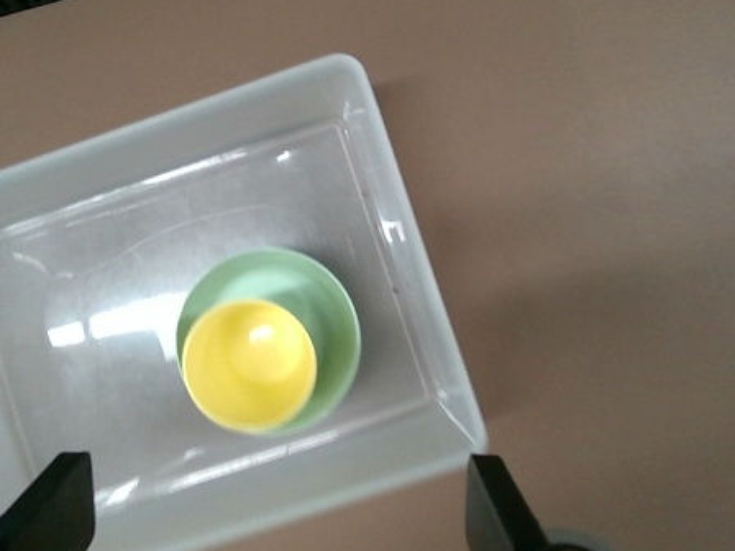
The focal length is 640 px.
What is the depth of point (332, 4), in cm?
46.1
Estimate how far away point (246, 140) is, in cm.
44.8
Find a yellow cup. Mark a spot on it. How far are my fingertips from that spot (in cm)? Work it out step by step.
Where the fingertips would meet: at (280, 493), depth ≈ 16.4 cm
Yellow cup: at (246, 359), depth ≈ 37.9 cm
Ahead = object depth − fingertip depth = 37.9 − 16.4 = 21.5 cm
Right of the fingertips ≈ -3.3 cm
Down from the fingertips ≈ 0.2 cm
Total distance = √(ahead² + right² + down²) = √(21.5² + (-3.3)² + 0.2²) = 21.8 cm
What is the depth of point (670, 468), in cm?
44.4
